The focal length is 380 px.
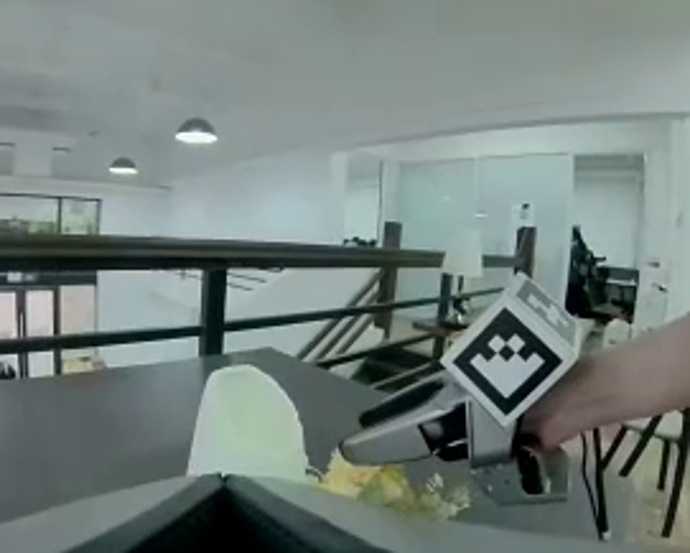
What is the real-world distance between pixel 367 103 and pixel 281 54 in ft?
5.08

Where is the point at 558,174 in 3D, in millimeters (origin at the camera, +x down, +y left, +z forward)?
(-1228, -2688, 4690)

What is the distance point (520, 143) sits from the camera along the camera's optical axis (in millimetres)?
4731

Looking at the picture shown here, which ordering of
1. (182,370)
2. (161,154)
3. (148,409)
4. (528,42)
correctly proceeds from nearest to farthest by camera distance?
(148,409) → (182,370) → (528,42) → (161,154)

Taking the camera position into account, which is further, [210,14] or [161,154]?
[161,154]

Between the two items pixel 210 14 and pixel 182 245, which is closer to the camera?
pixel 182 245

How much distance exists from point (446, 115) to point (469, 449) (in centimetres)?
376.9

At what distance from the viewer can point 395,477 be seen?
317 mm

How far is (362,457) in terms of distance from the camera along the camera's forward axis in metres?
0.31

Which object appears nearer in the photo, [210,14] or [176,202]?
[210,14]

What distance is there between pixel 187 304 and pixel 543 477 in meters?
6.04

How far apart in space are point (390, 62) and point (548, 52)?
1.53m

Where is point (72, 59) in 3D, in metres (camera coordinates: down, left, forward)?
(-2.830, 3.249, 3.627)

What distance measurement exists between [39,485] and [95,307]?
7.62m

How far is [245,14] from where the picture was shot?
3605mm

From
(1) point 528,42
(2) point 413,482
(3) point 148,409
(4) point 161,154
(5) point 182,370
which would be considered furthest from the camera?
(4) point 161,154

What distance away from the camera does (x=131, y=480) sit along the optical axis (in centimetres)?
36.0

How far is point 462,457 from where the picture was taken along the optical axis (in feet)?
1.09

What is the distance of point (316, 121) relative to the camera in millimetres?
4391

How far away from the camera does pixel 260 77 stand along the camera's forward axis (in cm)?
483.7

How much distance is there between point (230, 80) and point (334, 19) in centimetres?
184.5

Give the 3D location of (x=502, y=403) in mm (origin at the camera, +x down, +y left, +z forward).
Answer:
(83, -107, 253)

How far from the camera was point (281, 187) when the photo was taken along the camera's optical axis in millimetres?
5101
